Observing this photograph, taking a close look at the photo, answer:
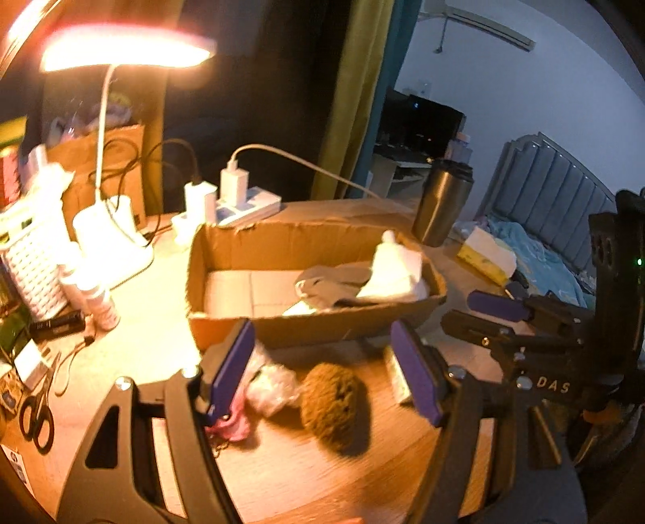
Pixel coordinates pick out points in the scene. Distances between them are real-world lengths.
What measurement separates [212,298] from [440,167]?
41.3cm

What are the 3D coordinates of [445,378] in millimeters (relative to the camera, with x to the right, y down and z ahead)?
(45, 42, 74)

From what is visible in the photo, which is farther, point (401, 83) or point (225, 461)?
point (401, 83)

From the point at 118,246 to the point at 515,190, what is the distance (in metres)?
2.341

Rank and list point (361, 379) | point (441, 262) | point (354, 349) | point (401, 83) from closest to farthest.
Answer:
1. point (361, 379)
2. point (354, 349)
3. point (441, 262)
4. point (401, 83)

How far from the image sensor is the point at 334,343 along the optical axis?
24.7 centimetres

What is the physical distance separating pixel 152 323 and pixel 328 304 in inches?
7.28

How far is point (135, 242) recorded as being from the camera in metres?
0.272

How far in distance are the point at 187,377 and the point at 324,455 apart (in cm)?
15.1

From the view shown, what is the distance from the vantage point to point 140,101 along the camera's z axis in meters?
0.263

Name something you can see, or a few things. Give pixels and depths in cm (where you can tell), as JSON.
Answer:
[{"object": "brown fuzzy ball", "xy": [333, 401], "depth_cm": 15.7}, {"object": "pink plush", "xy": [234, 427], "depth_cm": 14.3}, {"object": "lit desk lamp", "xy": [121, 53]}, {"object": "grey sock", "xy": [335, 282]}, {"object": "shallow cardboard box", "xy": [226, 258], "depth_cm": 27.9}, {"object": "white cloth", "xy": [397, 270], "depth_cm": 24.5}]

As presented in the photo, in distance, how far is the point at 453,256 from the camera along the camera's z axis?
44.7cm

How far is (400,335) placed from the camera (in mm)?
106

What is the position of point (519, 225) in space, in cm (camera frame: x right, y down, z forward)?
(147.5, -25.6, 137.7)

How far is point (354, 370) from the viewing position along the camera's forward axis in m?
0.226

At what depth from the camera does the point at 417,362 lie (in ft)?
0.279

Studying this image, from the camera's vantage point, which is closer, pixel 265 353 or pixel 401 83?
pixel 265 353

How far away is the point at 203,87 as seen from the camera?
50.4 cm
